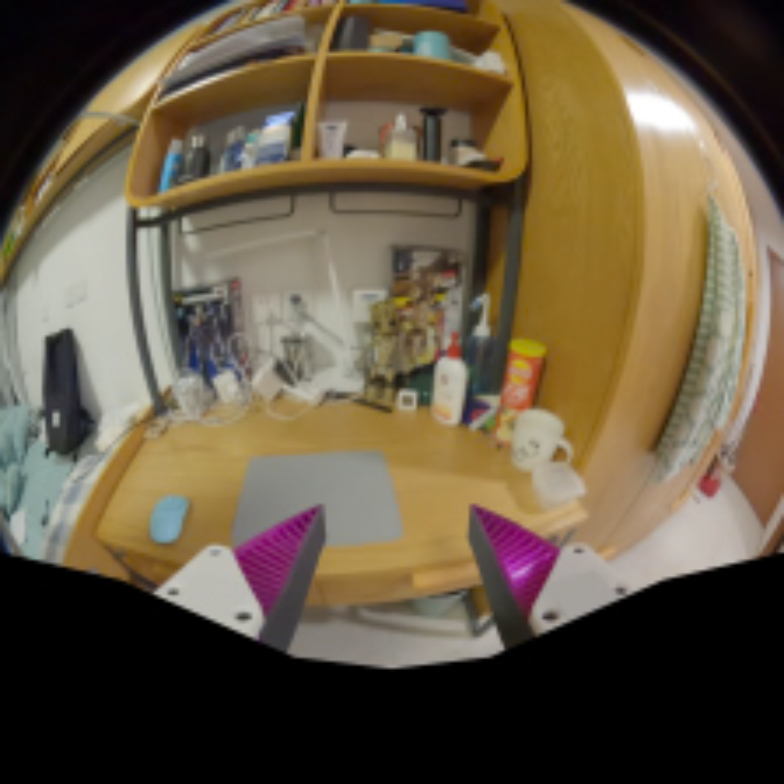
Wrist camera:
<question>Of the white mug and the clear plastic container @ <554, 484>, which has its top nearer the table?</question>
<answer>The clear plastic container.</answer>
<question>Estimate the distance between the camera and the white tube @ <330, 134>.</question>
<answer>41.9 cm.</answer>
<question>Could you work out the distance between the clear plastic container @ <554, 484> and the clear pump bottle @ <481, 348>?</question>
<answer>38.1 cm.</answer>
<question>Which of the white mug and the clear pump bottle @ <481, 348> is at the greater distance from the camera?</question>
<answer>The clear pump bottle.</answer>
